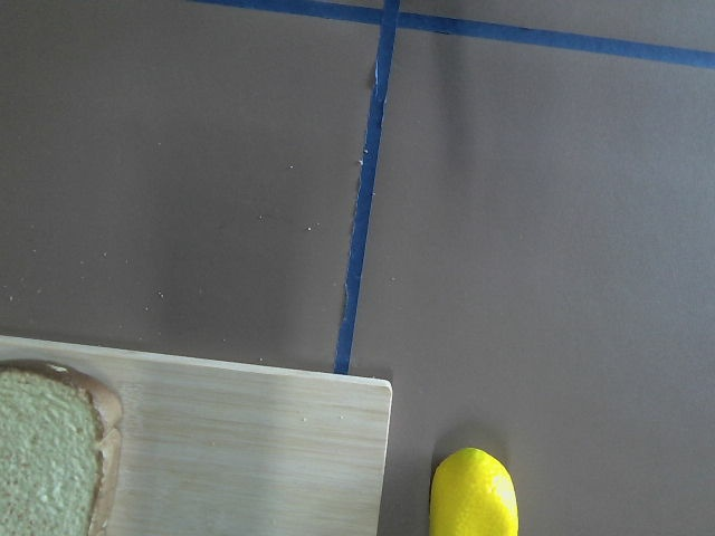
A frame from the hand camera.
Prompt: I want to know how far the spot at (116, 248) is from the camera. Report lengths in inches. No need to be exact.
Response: It's roughly 14 in from the lens.

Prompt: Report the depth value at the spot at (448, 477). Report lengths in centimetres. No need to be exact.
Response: About 33 cm from the camera.

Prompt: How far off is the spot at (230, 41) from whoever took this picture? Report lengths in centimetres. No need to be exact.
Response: Roughly 35 cm from the viewpoint.

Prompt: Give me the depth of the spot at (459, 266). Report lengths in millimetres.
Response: It's roughly 352 mm from the lens.

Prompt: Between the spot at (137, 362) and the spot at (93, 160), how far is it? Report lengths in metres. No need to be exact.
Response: approx 0.14 m

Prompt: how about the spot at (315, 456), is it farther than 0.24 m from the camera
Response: yes

